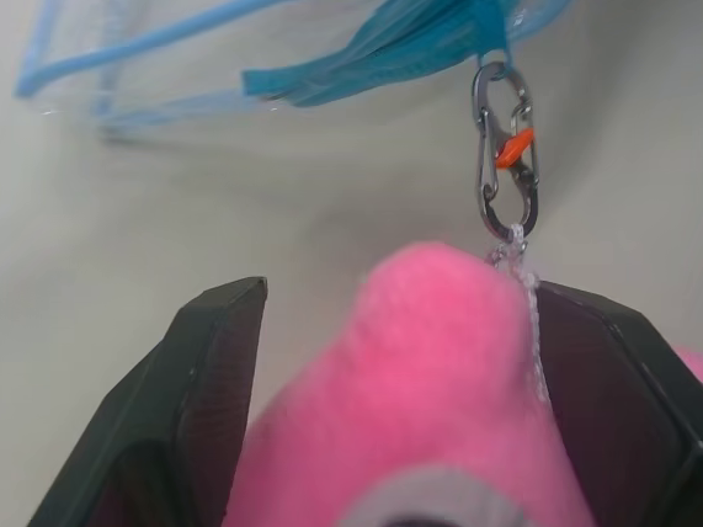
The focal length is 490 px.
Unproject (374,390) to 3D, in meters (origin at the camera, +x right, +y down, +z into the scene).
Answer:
(0.004, 0.021, 0.079)

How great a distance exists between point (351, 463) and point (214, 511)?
2.1cm

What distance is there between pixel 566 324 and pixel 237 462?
0.06 m

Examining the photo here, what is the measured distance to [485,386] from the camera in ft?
0.26

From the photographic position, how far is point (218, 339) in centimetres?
7.1

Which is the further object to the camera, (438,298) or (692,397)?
(438,298)

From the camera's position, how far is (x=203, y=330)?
0.07m

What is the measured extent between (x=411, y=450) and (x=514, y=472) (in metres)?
0.02

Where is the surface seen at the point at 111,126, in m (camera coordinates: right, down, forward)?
(-0.091, -0.052, 0.186)

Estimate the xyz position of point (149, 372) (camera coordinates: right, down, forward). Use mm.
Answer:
(-27, 15, 65)

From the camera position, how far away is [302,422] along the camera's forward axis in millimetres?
83

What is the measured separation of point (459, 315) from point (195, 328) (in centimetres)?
4.3

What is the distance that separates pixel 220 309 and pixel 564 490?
0.06 metres

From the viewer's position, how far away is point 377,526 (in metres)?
0.07

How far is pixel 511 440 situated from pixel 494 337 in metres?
0.02

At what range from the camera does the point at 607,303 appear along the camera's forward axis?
7.7 centimetres

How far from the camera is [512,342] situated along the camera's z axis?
0.08m

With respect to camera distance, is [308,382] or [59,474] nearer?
[59,474]

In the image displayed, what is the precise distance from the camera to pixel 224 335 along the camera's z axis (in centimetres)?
7.4

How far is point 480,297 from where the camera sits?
3.36 inches
